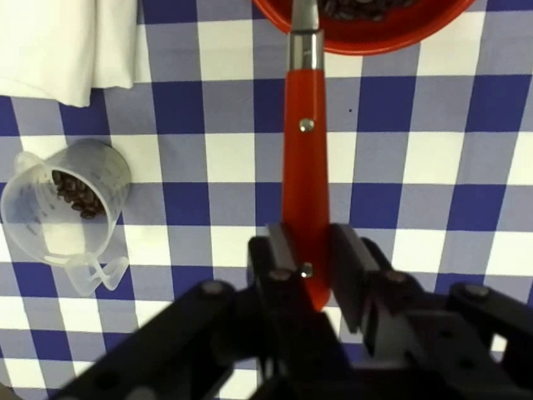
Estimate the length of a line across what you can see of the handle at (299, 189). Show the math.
Actual span ≈ 1.6 cm
Endpoints: (282, 189), (328, 189)
Apparent span = 328 − 282 = 46 px
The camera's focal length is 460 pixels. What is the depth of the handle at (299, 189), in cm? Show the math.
Depth = focal length × actual span ÷ apparent span = 460 × 1.6 ÷ 46 = 16.0 cm
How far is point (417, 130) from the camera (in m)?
0.363
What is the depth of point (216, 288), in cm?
11.8
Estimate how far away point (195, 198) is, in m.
0.410
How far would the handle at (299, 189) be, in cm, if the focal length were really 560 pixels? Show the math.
Depth = focal length × actual span ÷ apparent span = 560 × 1.6 ÷ 46 = 19.5 cm
